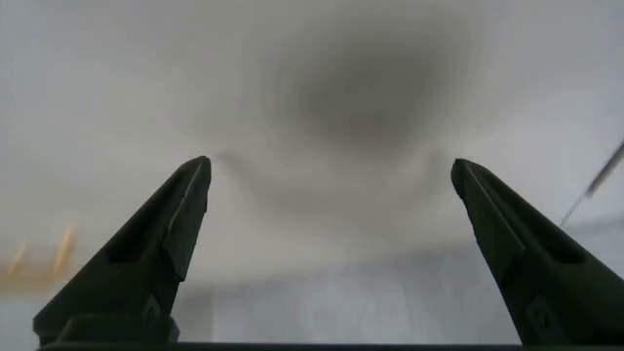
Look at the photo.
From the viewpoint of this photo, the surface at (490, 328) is 54.8 centimetres away.
